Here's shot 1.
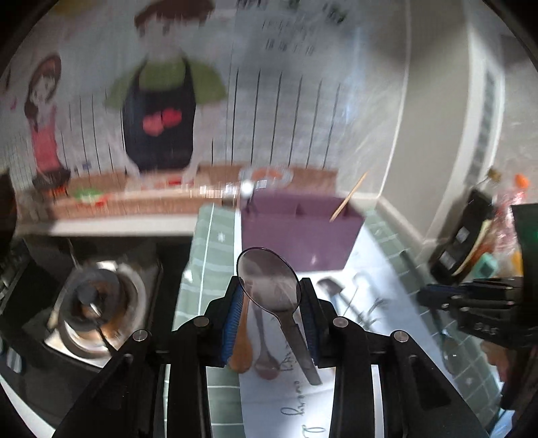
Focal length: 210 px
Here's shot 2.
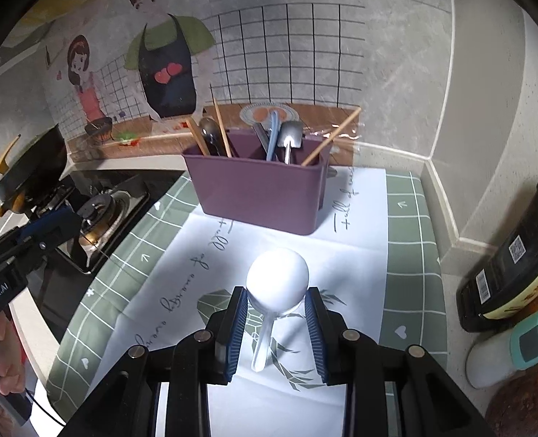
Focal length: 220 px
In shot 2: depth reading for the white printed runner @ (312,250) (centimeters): 28
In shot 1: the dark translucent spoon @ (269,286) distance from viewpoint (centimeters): 12
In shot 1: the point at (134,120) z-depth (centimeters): 31
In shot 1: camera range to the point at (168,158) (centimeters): 38
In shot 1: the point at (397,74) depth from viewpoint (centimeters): 32
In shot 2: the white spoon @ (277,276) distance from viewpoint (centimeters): 11
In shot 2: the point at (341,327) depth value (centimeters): 8
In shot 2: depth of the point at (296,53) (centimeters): 30
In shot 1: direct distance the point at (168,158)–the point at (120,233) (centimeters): 19
